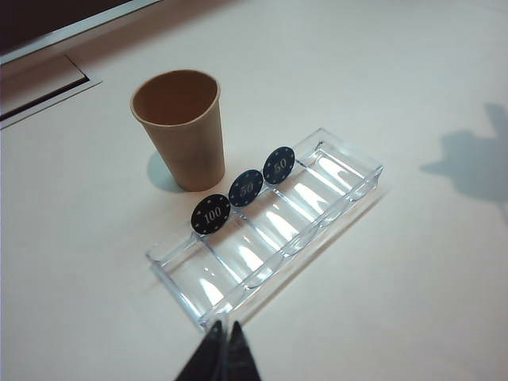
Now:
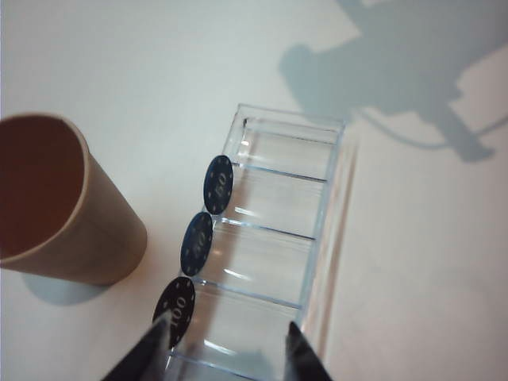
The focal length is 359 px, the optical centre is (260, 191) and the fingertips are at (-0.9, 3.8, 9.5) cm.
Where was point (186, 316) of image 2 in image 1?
[216, 224]
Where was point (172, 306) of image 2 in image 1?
[211, 207]
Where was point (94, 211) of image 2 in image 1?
[203, 128]
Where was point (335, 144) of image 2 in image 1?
[366, 178]
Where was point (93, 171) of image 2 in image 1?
[214, 108]
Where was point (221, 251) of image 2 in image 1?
[259, 205]
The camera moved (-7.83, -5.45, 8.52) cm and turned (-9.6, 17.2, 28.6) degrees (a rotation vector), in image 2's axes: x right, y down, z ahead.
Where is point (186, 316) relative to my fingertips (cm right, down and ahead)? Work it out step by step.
In image 1: (216, 224)
Lens distortion: small
With the camera's turn undone = (216, 224) rotated by (9.6, -17.2, -28.6) degrees = (112, 212)
Disparity in y = 212 - 316 = -104 px
Pixels from centre = 212 - 191 = 21 px
Depth = (focal length * move down - pixels from centre * move ahead) / disparity = (359 * (-5.45) - 21 * 8.52) / (-104) = (-1956.55 - 178.92) / (-104) = -2135.47 / (-104) = 20.5 cm
Right of the camera = (x - centre x) * depth / focal length = (186 - 260) * 20.5 / 359 = -4.2 cm
Down from the camera = (y - centre y) * depth / focal length = (316 - 191) * 20.5 / 359 = 7.1 cm
Offset = (right, down, depth) - fingertips = (-4.2, 7.1, 20.5) - (-0.9, 3.8, 9.5) = (-3.3, 3.3, 11.0) cm
Is that point where the fingertips would close? no
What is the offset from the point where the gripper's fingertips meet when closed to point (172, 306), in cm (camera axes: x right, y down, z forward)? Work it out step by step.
In image 1: (211, 207)
Lens distortion: small
With the camera's turn undone = (211, 207) rotated by (9.6, -17.2, -28.6) degrees = (97, 199)
Disparity in y = 199 - 306 = -107 px
Pixels from centre = 199 - 191 = 8 px
Depth = (focal length * move down - pixels from centre * move ahead) / disparity = (359 * (-5.45) - 8 * 8.52) / (-107) = (-1956.55 - 68.16) / (-107) = -2024.71 / (-107) = 18.9 cm
Right of the camera = (x - centre x) * depth / focal length = (172 - 260) * 18.9 / 359 = -4.6 cm
Down from the camera = (y - centre y) * depth / focal length = (306 - 191) * 18.9 / 359 = 6.1 cm
Offset = (right, down, depth) - fingertips = (-4.6, 6.1, 18.9) - (-0.9, 3.8, 9.5) = (-3.7, 2.3, 9.4) cm
Is that point where the fingertips would close? no
